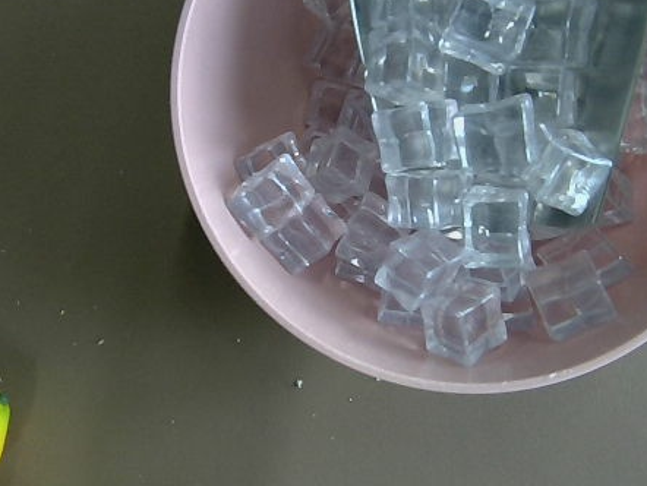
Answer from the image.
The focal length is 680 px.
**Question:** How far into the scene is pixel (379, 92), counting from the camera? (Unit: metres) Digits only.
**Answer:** 0.236

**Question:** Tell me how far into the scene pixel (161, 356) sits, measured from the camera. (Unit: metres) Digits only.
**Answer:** 0.327

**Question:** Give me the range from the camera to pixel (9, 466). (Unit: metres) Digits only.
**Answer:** 0.330

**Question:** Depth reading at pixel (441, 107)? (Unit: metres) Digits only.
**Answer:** 0.233

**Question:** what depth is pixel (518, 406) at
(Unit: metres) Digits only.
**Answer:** 0.321

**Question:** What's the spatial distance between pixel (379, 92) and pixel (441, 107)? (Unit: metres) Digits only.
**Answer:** 0.022

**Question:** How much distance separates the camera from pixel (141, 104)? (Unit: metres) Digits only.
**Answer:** 0.326

